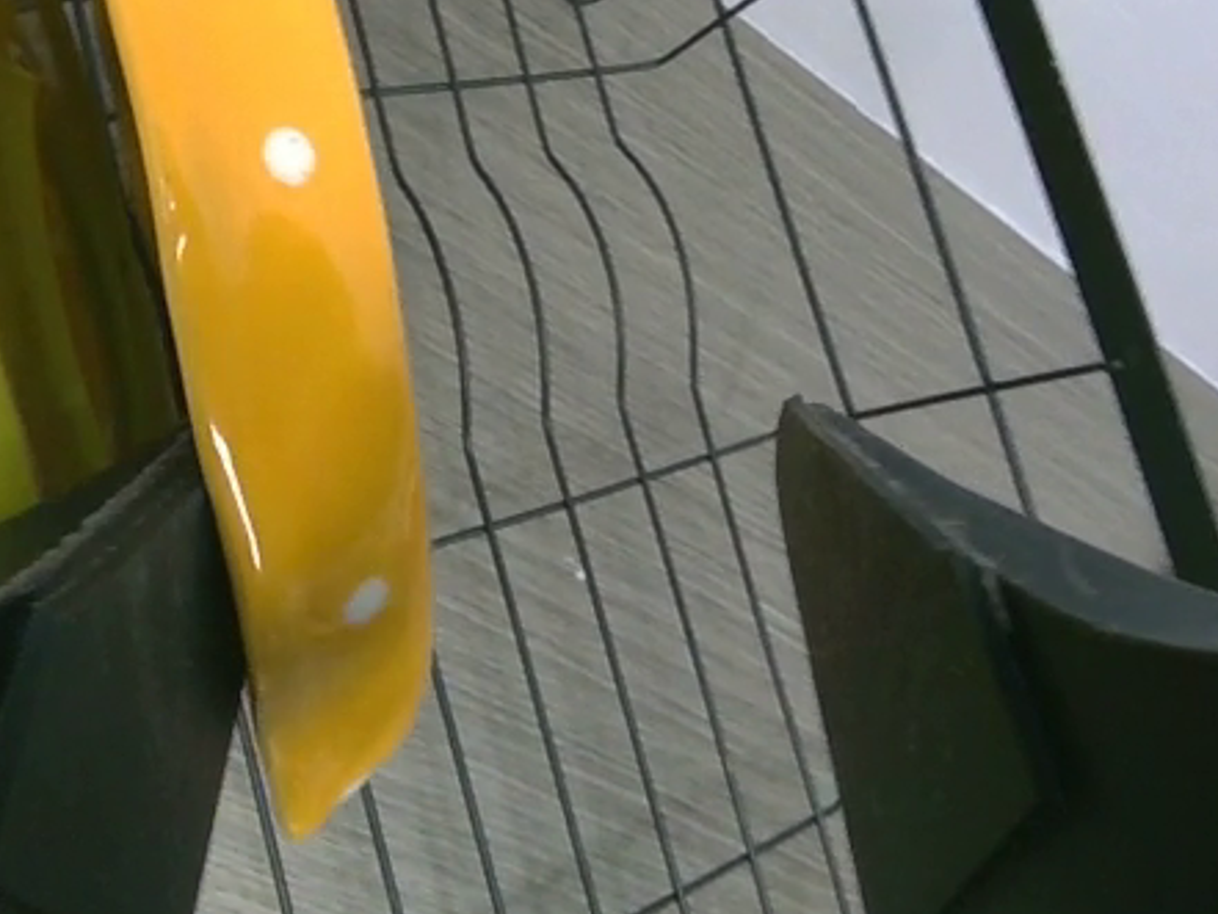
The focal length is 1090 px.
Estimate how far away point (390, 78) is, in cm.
34.9
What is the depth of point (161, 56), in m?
0.10
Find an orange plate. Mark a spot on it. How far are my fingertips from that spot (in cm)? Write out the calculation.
Where the fingertips would meet: pixel (525, 431), depth: about 14.9 cm
Orange plate: pixel (236, 252), depth: about 10.2 cm
Forward = object depth - fingertip depth = 10.2 - 14.9 = -4.7 cm
Right of the fingertips: about -2.6 cm
Down from the fingertips: about -2.3 cm
Straight-line distance = sqrt(forward^2 + right^2 + down^2) = sqrt((-4.7)^2 + (-2.6)^2 + (-2.3)^2) = 5.8 cm
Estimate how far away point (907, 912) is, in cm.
10.0
